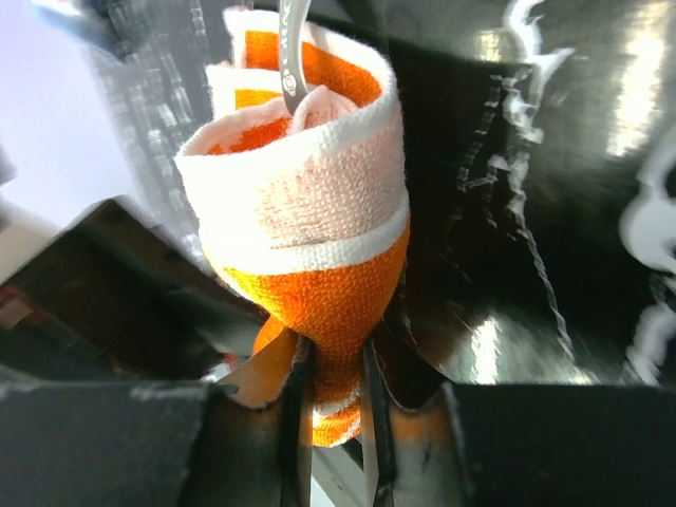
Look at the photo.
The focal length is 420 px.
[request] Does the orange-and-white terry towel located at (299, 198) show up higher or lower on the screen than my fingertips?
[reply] Higher.
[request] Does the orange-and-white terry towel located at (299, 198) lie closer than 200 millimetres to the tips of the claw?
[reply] Yes.
